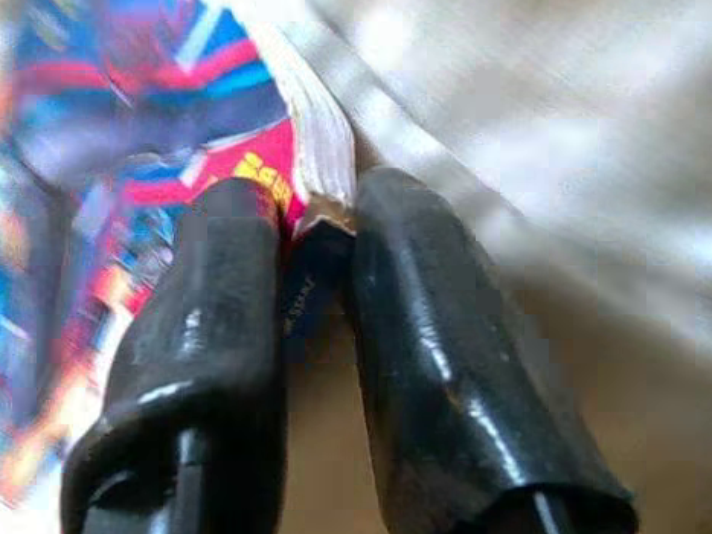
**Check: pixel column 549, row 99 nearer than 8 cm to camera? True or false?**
False

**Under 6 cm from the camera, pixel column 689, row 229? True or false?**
False

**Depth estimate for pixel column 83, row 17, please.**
15.3 cm

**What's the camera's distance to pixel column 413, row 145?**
10.6 cm

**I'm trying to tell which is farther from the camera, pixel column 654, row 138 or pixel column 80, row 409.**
Pixel column 80, row 409

